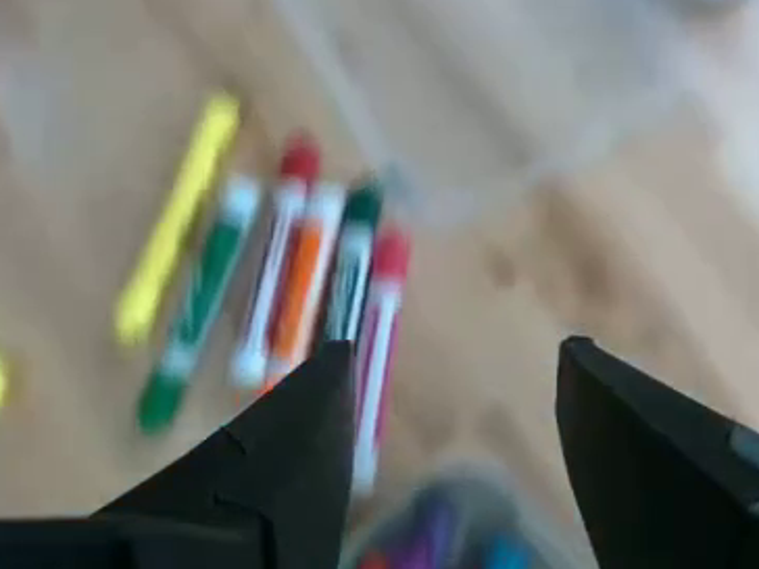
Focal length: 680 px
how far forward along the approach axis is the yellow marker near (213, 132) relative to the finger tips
0.234 metres

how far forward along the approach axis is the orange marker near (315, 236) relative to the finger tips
0.210 metres

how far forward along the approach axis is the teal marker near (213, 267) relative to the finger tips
0.197 metres

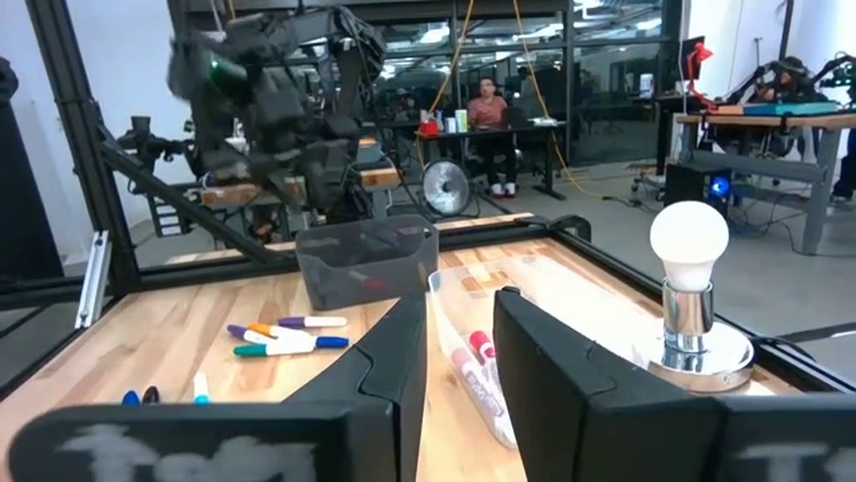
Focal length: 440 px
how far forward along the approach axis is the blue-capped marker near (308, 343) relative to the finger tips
0.319 metres

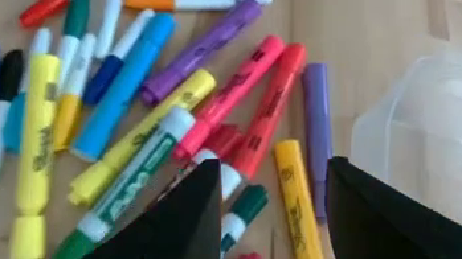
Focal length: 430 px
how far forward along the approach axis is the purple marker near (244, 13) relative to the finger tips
0.248 metres

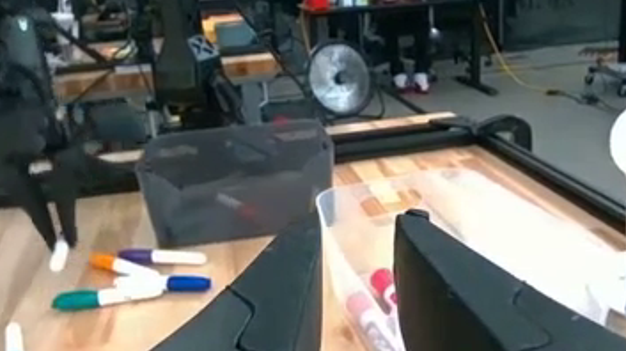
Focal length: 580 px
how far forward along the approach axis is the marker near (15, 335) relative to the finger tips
0.265 metres

